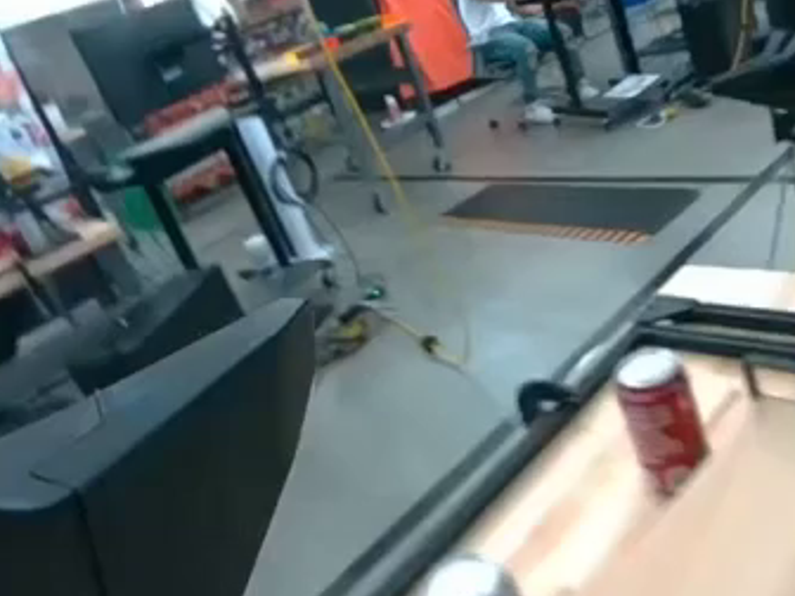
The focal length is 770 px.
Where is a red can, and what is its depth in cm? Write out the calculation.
Position in the image: (658, 405)
Opposite edges: (631, 429), (696, 408)
Size in the image = sqrt((696 - 631)^2 + (429 - 408)^2) = 68 px
Actual size: about 5.9 cm
Depth = focal length * actual size / size in the image = 770 * 5.9 / 68 = 66.8 cm
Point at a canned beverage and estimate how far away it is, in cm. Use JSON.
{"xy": [469, 587], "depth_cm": 51.7}
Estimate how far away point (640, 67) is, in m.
5.10
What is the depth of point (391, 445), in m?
2.49
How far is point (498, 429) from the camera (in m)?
2.40
